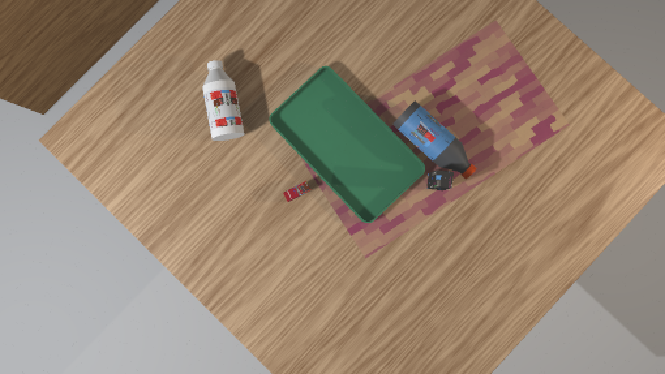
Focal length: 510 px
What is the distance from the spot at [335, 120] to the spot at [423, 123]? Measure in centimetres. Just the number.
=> 17.7
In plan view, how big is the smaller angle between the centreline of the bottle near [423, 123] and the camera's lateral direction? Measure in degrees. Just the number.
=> 43
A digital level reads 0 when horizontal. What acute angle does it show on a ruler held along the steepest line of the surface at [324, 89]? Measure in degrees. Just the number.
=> 0
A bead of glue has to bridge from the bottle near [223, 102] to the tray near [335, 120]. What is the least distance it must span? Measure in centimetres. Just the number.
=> 5.3
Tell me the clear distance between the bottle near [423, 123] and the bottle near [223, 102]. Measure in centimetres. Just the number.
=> 29.5
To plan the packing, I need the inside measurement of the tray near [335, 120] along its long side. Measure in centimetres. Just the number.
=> 29.0
